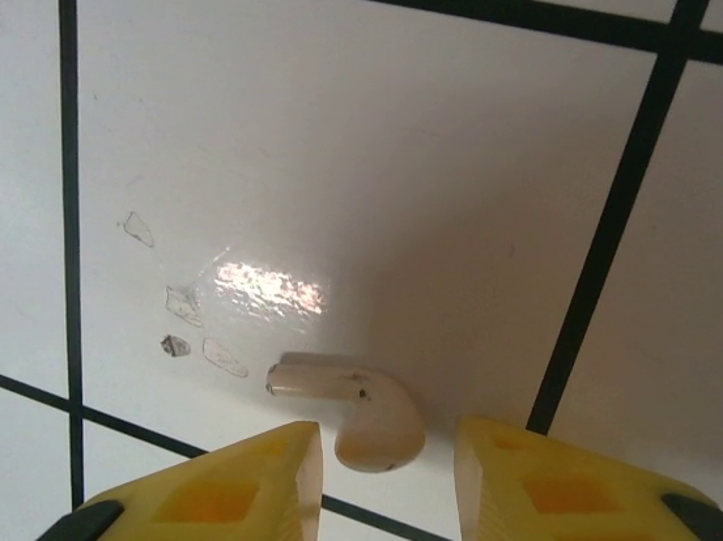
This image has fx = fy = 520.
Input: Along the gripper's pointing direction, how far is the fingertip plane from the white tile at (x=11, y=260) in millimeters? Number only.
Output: 33
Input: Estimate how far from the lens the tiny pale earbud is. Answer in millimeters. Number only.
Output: 95
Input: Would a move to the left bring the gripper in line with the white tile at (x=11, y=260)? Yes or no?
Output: yes
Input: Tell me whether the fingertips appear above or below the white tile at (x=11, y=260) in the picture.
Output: below
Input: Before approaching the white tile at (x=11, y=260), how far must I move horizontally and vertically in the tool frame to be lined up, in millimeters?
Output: 83 to the left, then 21 up
